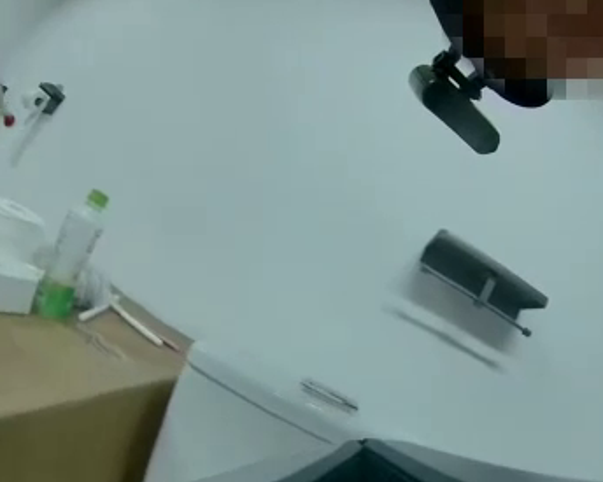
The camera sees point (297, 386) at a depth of 30.9 cm.
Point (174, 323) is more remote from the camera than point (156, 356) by 18.6 cm.
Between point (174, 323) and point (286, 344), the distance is 26.8 cm.
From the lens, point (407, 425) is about 43.2 cm away.
